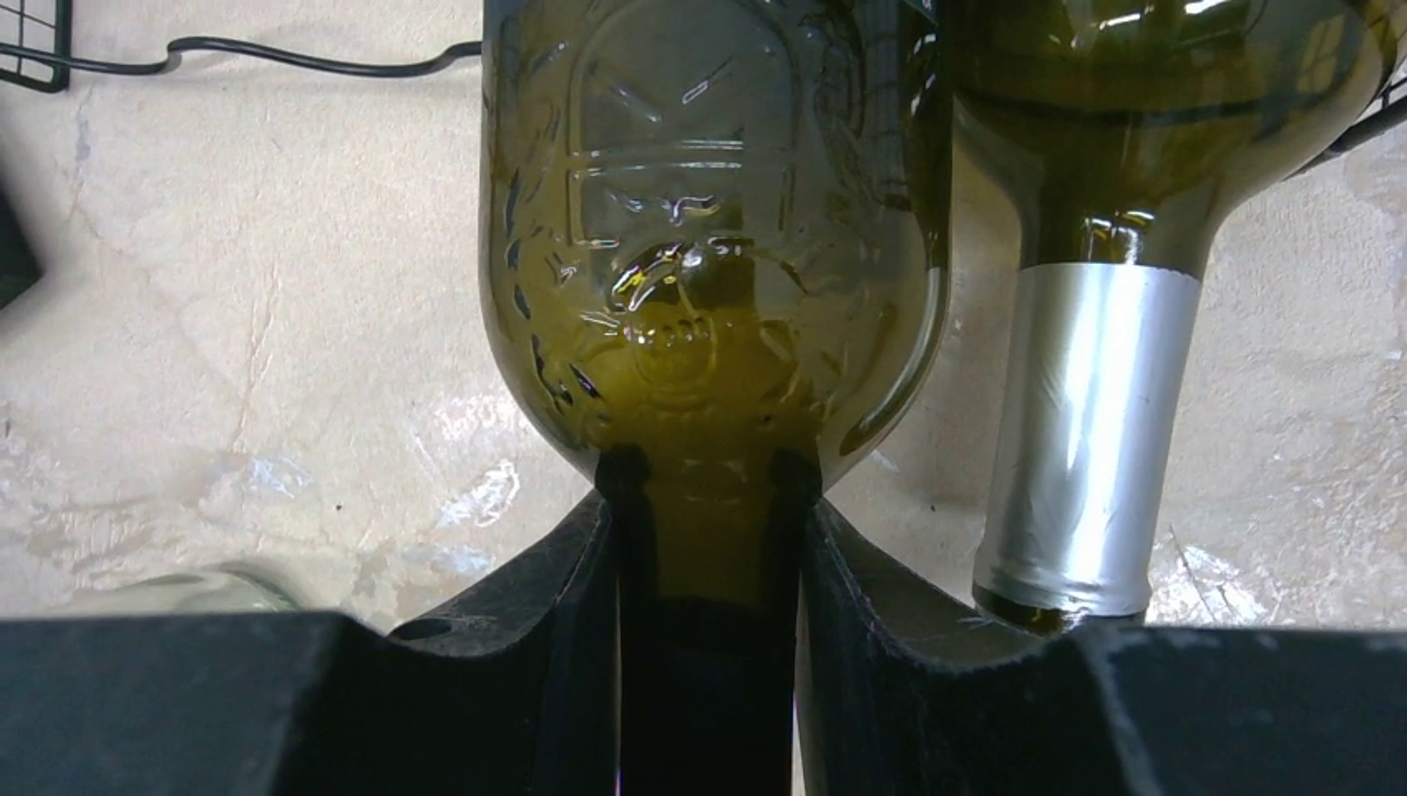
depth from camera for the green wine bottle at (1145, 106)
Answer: 10.8 cm
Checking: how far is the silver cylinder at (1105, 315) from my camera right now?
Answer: 12.0 cm
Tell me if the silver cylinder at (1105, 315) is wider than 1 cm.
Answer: yes
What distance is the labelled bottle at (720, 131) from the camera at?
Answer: 9.5 cm
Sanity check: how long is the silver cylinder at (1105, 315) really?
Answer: 5.8 cm
